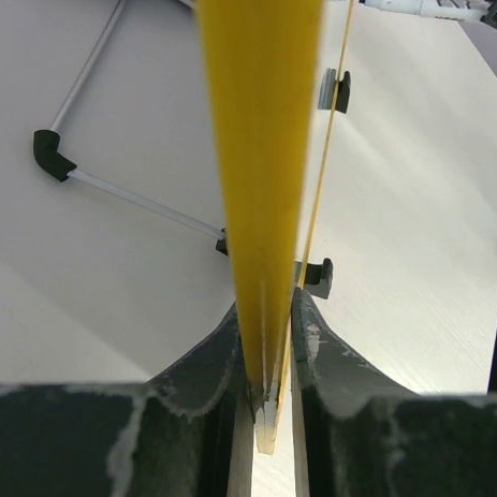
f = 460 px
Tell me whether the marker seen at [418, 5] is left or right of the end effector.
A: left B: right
B: right
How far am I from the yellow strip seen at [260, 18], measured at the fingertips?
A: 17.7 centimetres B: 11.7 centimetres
B: 11.7 centimetres
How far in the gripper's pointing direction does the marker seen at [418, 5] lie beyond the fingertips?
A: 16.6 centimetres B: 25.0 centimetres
A: 16.6 centimetres
